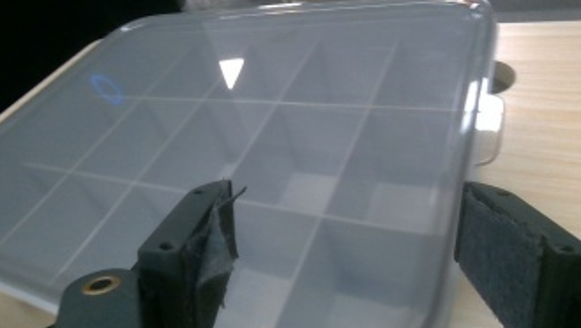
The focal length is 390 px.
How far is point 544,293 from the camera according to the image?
0.216 feet

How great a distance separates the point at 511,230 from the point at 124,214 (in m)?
0.182

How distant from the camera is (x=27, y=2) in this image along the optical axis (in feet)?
3.066

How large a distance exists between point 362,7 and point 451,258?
0.213 meters

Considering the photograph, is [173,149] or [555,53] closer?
[173,149]

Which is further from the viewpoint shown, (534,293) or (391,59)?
(391,59)

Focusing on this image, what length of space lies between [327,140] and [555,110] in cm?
17.8

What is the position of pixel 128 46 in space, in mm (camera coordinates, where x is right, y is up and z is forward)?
(-135, 98, 331)

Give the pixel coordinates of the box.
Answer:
(272, 143)

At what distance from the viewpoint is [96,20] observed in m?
1.073

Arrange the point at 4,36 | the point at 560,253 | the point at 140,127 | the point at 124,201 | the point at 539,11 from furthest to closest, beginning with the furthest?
the point at 539,11
the point at 4,36
the point at 140,127
the point at 124,201
the point at 560,253

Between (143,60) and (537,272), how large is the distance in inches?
12.05

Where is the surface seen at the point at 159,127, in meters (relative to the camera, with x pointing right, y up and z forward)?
(-0.082, 0.023, 0.247)

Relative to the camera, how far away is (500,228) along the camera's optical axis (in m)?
0.079

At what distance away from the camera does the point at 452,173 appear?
0.510ft

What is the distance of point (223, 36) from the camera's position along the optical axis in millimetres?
304

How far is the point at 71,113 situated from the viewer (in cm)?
28.0

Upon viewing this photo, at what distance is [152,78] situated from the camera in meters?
0.288
